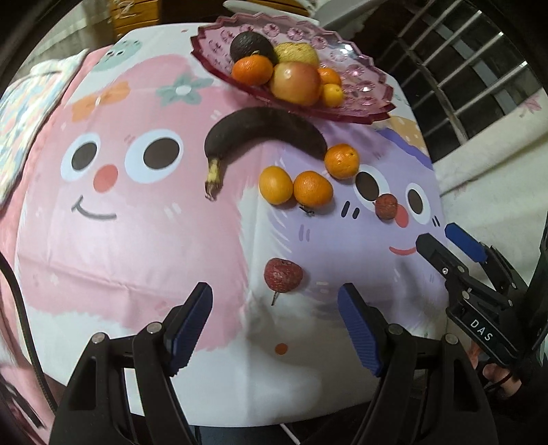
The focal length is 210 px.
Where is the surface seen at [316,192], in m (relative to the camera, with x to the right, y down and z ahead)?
(0.039, -0.035, 0.185)

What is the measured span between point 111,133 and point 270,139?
197 mm

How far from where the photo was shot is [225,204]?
19.5 cm

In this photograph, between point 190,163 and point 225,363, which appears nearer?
point 225,363

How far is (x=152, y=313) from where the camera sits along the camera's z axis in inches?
6.23

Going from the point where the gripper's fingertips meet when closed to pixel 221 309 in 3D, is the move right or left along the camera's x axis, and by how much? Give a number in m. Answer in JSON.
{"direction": "left", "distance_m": 0.046}

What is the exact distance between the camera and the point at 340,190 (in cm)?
23.1

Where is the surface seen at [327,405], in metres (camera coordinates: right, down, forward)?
(0.064, 0.200, 0.176)

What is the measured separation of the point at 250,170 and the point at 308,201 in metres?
0.068

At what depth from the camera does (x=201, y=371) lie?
0.157m

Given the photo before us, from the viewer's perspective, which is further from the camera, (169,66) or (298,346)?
(169,66)

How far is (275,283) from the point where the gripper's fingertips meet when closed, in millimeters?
42

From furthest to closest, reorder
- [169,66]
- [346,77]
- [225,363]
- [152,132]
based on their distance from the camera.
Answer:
[346,77], [169,66], [152,132], [225,363]

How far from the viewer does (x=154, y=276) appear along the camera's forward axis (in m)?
0.166

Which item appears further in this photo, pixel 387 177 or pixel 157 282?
pixel 387 177

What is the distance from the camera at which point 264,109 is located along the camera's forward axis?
7.77 inches

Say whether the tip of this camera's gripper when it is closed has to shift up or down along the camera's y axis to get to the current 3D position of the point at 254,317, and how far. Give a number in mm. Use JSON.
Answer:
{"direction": "down", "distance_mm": 43}

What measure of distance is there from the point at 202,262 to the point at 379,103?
0.280 meters

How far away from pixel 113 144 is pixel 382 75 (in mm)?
380

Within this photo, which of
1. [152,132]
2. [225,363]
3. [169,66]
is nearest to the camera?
[225,363]

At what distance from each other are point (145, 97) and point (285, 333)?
1.070 ft

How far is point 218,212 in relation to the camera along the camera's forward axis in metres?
0.192

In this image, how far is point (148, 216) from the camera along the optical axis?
0.573ft

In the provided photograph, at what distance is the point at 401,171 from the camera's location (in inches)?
10.71

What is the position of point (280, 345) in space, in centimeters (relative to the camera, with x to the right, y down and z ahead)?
(0.7, 10.8, 18.1)

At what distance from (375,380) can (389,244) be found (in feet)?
0.589

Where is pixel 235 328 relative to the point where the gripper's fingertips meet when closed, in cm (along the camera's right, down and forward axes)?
(-3.3, 5.2, 4.4)
